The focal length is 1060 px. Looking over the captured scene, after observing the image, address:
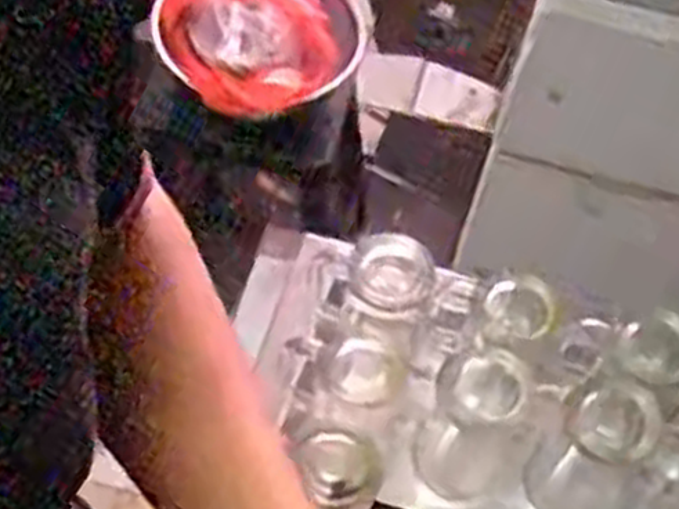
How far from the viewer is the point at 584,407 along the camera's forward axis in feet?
2.691

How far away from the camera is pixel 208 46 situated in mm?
1496

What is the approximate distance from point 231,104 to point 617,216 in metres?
0.591

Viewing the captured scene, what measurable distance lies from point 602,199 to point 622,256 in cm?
6.9

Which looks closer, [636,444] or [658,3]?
[636,444]

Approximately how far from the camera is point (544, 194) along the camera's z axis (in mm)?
1188

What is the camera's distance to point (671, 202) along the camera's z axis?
1113 millimetres

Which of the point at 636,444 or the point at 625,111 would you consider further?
the point at 625,111

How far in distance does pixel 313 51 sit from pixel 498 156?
1.373ft

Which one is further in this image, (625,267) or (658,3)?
(625,267)

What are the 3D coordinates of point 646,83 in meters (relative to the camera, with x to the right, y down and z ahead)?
(0.302, -0.168, 1.052)

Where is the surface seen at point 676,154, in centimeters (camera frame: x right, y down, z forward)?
(34.0, -10.1, 107.7)

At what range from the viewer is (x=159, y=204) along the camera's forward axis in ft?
1.749

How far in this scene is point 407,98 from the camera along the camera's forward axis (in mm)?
2547

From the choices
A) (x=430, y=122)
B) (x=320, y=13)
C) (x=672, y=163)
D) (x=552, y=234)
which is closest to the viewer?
(x=672, y=163)

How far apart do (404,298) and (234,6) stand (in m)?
0.800

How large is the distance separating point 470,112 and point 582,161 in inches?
54.21

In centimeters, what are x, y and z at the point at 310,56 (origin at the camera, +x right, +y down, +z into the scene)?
(-4.1, -28.2, 151.1)

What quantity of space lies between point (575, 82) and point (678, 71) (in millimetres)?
109

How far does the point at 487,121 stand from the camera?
2491 mm

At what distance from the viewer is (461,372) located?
0.838m

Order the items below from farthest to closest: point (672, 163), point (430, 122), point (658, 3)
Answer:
point (430, 122) → point (672, 163) → point (658, 3)

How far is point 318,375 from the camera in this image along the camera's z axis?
790 millimetres
